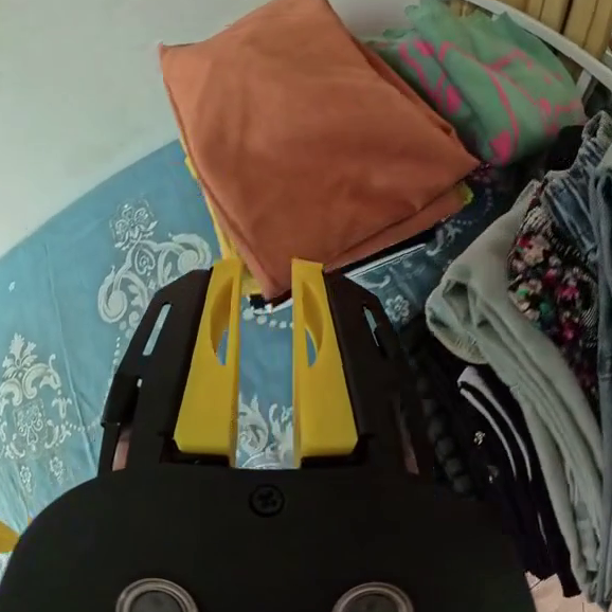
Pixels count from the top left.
Looking at this photo, would you say the spot at (515, 187) is nearer to the camera than the spot at (107, 237)? (yes/no) yes
distance from camera to the spot at (106, 190), in millimeters? 673 mm
Which of these is closer to the viewer: the spot at (3, 213) or the spot at (352, 75)? the spot at (352, 75)
Guess how far the spot at (202, 211) is from the lens. Answer in millimeters. 595 mm
